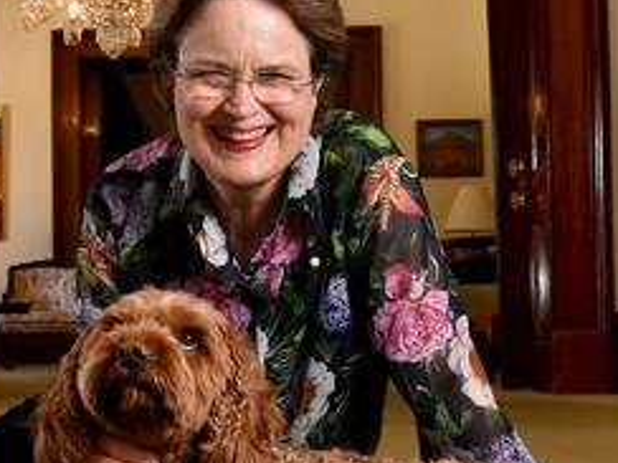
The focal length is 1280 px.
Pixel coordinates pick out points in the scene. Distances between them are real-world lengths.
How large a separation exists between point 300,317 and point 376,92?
383 inches

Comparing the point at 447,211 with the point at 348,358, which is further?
the point at 447,211

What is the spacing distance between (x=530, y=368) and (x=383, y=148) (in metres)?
4.69

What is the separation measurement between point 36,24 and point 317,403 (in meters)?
8.87

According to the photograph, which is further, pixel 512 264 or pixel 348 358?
pixel 512 264

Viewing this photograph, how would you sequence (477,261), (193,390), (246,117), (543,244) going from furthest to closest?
(477,261), (543,244), (246,117), (193,390)

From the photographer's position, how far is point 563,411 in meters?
5.29

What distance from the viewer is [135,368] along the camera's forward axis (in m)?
1.45

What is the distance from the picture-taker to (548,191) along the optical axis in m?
6.34

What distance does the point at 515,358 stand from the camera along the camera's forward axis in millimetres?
6683

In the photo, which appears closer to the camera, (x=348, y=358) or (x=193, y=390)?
(x=193, y=390)

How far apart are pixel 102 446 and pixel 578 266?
4.97 metres

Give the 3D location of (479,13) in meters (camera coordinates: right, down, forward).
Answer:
(1.49, -1.92, 11.64)

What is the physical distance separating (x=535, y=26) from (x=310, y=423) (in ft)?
15.6

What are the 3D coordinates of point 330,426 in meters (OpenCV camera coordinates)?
(0.03, 0.30, 1.98)

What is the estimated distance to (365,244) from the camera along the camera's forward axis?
1.91m

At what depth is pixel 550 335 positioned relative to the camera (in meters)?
6.28

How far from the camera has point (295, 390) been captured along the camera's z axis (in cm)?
196

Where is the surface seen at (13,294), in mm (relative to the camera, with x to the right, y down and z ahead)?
(-2534, 541, 10833)

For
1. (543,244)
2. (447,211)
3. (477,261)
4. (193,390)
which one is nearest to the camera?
(193,390)

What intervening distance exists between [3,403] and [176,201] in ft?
14.0

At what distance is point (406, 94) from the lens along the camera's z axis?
11.6 m

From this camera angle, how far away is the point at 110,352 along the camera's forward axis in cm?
146
